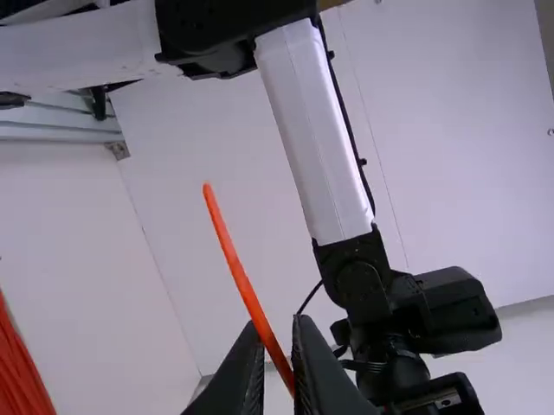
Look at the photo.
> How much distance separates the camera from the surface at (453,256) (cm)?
80.7 centimetres.
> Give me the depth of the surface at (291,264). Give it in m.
0.843 metres.
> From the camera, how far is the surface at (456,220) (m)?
0.794 metres.
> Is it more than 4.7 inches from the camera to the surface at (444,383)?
Yes.
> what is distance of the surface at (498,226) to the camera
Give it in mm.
788 millimetres.
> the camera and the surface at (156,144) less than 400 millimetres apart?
No.
